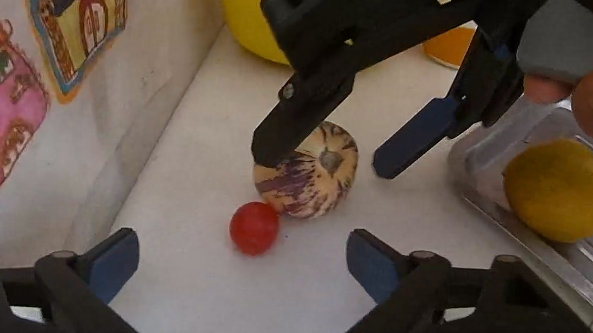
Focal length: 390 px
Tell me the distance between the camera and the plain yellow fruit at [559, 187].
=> Somewhere near 0.141 m.
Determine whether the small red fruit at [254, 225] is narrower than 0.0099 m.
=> No
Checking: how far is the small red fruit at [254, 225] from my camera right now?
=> Approximately 0.173 m.
